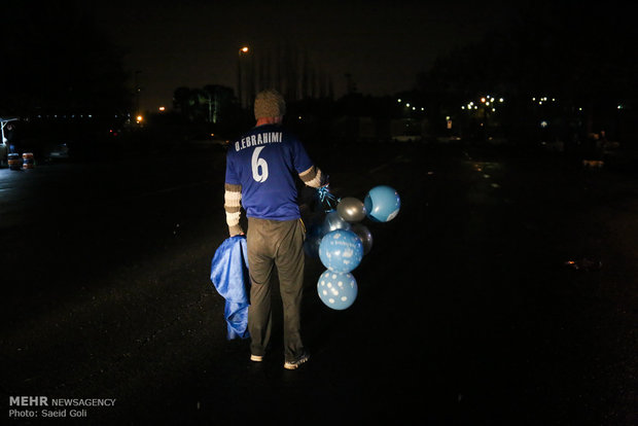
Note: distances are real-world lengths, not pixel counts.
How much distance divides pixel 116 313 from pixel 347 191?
10.3m

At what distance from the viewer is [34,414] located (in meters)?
3.32

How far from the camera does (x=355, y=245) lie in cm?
423

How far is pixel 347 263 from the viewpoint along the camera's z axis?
13.9 ft

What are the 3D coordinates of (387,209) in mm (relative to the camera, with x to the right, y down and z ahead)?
(661, -35, 5043)

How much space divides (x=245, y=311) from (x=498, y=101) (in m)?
74.4

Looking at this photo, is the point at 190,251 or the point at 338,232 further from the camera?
the point at 190,251

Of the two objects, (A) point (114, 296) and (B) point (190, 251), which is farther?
(B) point (190, 251)

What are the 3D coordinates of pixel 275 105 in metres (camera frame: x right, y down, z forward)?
(-0.31, -0.77, 3.75)

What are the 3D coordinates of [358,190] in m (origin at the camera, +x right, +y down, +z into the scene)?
(1.14, -0.63, 14.97)

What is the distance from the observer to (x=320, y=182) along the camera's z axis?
3.96m

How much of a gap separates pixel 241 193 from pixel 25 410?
201 centimetres

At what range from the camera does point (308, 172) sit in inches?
149

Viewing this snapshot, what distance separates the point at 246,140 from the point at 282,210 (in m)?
0.56

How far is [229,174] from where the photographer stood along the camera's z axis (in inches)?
153

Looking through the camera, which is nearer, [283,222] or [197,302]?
[283,222]

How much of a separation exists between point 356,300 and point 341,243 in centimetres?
143

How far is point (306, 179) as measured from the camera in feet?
12.6

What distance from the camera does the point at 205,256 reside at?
7.41m

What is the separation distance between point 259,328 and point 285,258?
0.60 metres

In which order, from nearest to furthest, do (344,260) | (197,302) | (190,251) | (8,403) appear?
(8,403) → (344,260) → (197,302) → (190,251)

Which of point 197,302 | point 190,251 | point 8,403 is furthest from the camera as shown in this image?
point 190,251

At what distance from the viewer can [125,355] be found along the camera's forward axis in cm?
412
